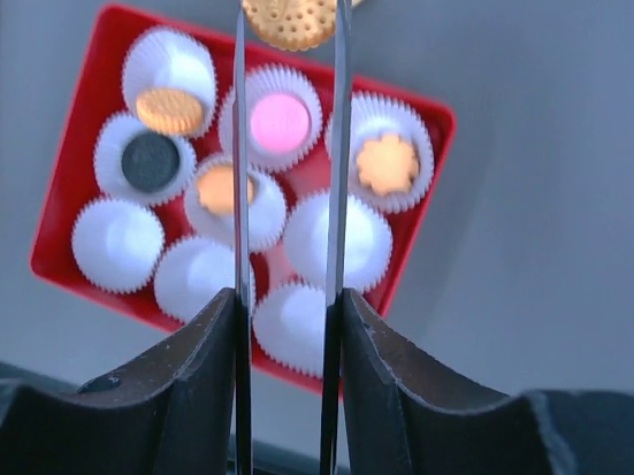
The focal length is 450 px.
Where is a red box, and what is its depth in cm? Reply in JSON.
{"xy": [121, 24], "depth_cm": 31.4}
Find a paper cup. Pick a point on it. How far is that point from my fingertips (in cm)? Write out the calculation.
Where the fingertips would meet: at (290, 296), depth ≈ 14.9 cm
Paper cup: at (115, 236), depth ≈ 35.4 cm
Ahead = object depth - fingertip depth = 35.4 - 14.9 = 20.5 cm
Right of the fingertips ≈ -14.3 cm
Down from the fingertips ≈ -1.9 cm
Total distance = √(ahead² + right² + down²) = √(20.5² + (-14.3)² + (-1.9)²) = 25.1 cm
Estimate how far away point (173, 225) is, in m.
0.35
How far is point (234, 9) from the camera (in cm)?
34.7
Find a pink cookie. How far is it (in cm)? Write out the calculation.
Location: (280, 119)
Opposite edges: (250, 123), (310, 123)
Size in pixels = 310 - 250 = 60 px
Actual size ≈ 4.5 cm
Depth = focal length · actual size / size in pixels = 450 · 4.5 / 60 = 33.8 cm
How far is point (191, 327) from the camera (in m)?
0.10
